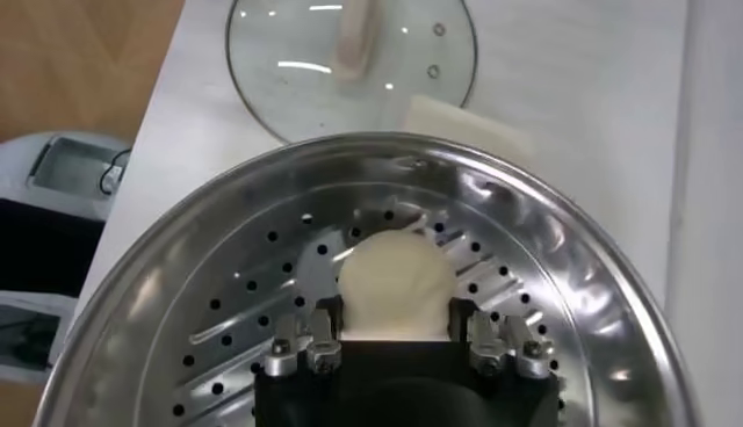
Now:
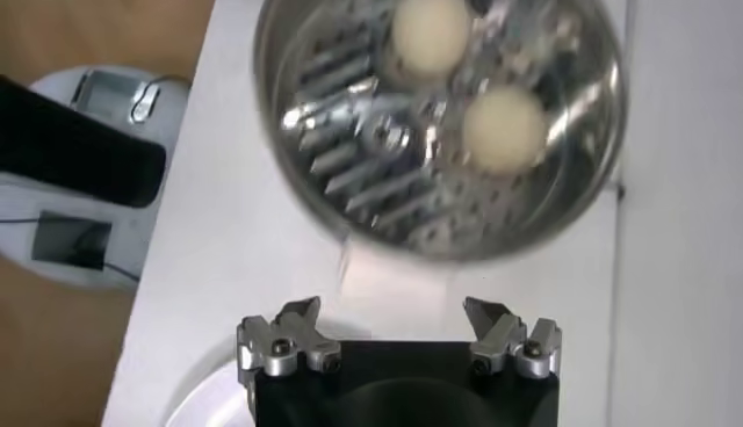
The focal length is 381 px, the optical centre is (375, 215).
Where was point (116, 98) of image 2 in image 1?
[84, 166]
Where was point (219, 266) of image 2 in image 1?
out of view
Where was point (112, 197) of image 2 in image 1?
[61, 291]
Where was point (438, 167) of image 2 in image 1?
out of view
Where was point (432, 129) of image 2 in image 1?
out of view
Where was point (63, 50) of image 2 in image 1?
[42, 101]
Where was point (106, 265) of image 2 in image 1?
[51, 364]
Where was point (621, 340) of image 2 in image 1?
out of view
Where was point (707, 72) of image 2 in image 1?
out of view
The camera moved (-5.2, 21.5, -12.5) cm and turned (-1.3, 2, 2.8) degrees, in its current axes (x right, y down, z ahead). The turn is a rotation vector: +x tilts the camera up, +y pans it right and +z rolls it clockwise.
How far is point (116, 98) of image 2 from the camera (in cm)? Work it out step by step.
In image 1: (84, 166)
Lens distortion: small
Without the rotation = (84, 166) rotated by (1.3, -2, -2.8) degrees = (59, 171)
Disparity in y = 171 − 98 = 73 px
Pixels from centre = 171 − 215 = -44 px
Depth = (focal length × move down − pixels from centre × move ahead) ÷ disparity = (381 × 21.5 − (-44) × (-12.5)) ÷ 73 = (8191.5 − 550) ÷ 73 = 7641.5 ÷ 73 = 104.7 cm
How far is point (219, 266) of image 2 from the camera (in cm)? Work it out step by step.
In image 1: out of view, so can't triangulate
Depth ≈ 45.8 cm
